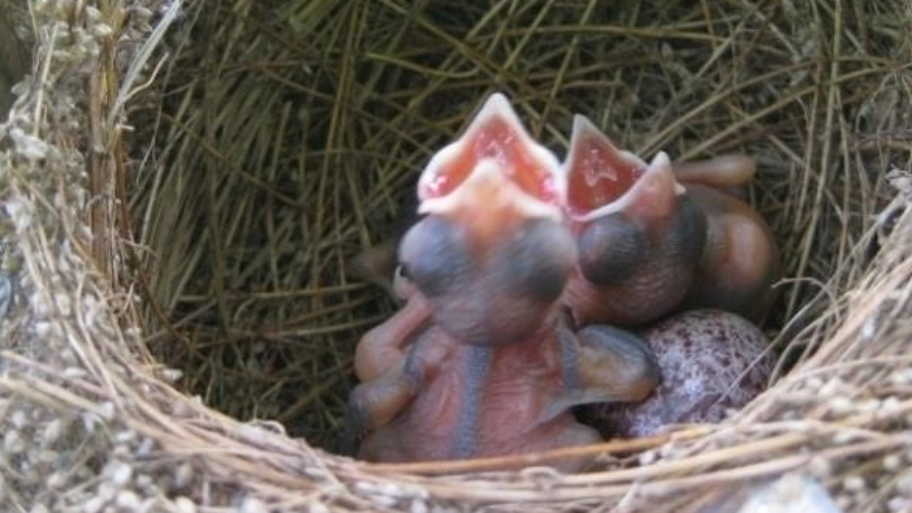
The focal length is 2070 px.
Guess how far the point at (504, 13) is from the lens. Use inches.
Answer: 10.1 in
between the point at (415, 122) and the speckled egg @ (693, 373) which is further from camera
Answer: the point at (415, 122)
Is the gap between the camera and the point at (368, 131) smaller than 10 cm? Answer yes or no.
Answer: no
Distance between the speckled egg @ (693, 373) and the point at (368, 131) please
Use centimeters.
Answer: 5.7 cm
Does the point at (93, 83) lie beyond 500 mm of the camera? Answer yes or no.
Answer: no
